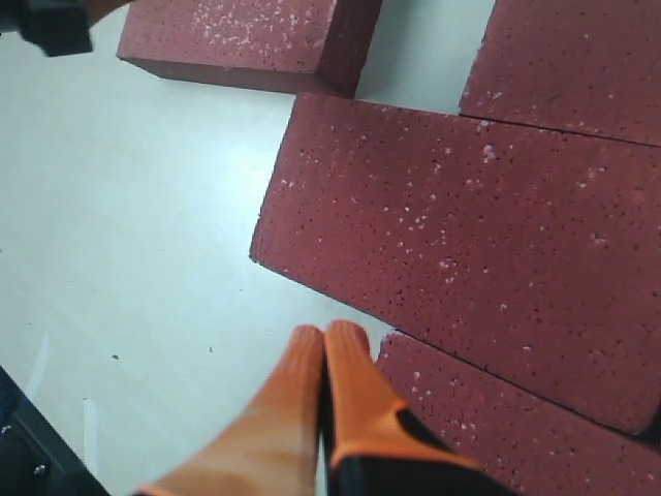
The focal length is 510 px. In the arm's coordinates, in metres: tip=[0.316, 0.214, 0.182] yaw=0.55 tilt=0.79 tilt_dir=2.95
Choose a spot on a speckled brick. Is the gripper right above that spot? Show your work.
Speckled brick: at (503, 242)
Spot straight below the gripper: (510, 335)
Gap right in the picture ≈ -0.002 m
Gap up in the picture ≈ 0.043 m
Picture right, in the arm's axes = (cos(yaw), sin(yaw)) = (cos(0.55), sin(0.55)) = (0.853, 0.523)
Picture up, in the arm's axes = (-sin(yaw), cos(yaw)) = (-0.523, 0.853)
Move = gap right · picture right + gap up · picture up = -0.002 · (0.853, 0.523) + 0.043 · (-0.523, 0.853) = (-0.024, 0.036) m
Target = tip + move = (0.316, 0.214) + (-0.024, 0.036) = (0.292, 0.250) m
Length of the move = √((-0.024)² + 0.036²) = 0.043 m
Lined up (within 0.02 m)? 0.043 ≥ 0.02, so no
